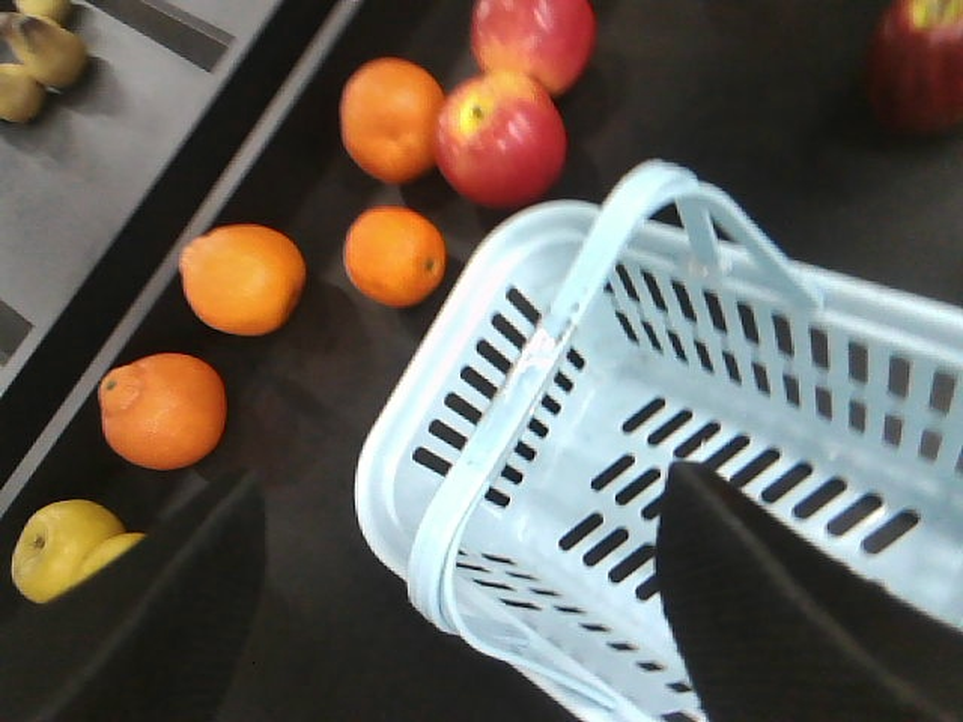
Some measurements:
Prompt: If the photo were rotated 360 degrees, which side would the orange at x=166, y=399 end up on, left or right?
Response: left

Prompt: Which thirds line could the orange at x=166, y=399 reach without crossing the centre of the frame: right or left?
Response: left

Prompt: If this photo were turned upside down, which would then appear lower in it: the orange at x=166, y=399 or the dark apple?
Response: the dark apple

